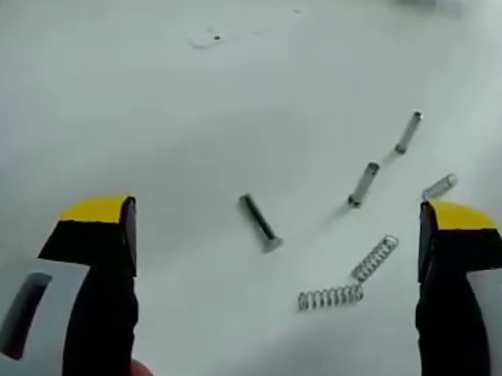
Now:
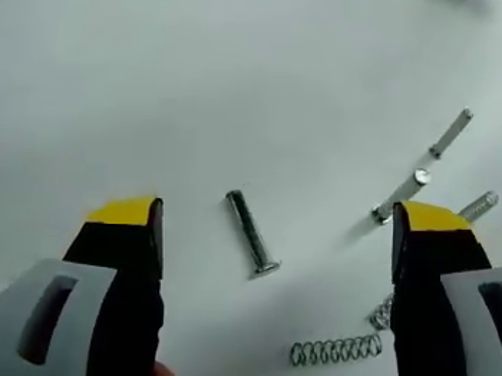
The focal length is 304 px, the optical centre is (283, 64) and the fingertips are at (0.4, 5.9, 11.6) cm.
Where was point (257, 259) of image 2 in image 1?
[267, 238]
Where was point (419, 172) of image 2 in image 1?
[372, 163]
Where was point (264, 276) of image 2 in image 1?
[273, 250]
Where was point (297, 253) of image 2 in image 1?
[295, 231]
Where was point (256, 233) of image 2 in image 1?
[264, 220]
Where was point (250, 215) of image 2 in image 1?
[258, 209]
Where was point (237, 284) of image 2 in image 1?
[252, 258]
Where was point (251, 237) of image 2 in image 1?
[262, 223]
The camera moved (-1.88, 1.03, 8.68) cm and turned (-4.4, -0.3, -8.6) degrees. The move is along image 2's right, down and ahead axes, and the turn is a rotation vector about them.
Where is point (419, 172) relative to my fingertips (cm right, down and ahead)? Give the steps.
Same point in image 1: (372, 163)
Lens distortion: too large to triangulate
Depth ≈ 16.8 cm
Right of the camera ≈ 8.5 cm
Down from the camera ≈ 6.7 cm
Offset = (right, down, depth) − fingertips = (8.5, 6.7, 16.8) − (0.4, 5.9, 11.6) = (8.1, 0.8, 5.2) cm
If I closed now, would that point be between the fingertips? no
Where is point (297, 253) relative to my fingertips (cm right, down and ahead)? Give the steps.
Same point in image 1: (295, 231)
Lens distortion: large, but it has little effect on this depth
Corrected for the turn = (295, 231) rotated by (4.4, 0.3, 8.6) degrees = (274, 202)
Shift in y = 202 − 253 = -51 px
Pixels from centre = 202 − 64 = 138 px
Depth = (focal length × move down − pixels from centre × move ahead) / shift = (304 × 1.03 − 138 × 8.68) / (-51) = (313.12 − 1197.84) / (-51) = -884.72 / (-51) = 17.3 cm
Right of the camera ≈ 0.9 cm
Down from the camera ≈ 12.4 cm
Offset = (right, down, depth) − fingertips = (0.9, 12.4, 17.3) − (0.4, 5.9, 11.6) = (0.5, 6.5, 5.7) cm
If I closed now, would that point be between the fingertips? no
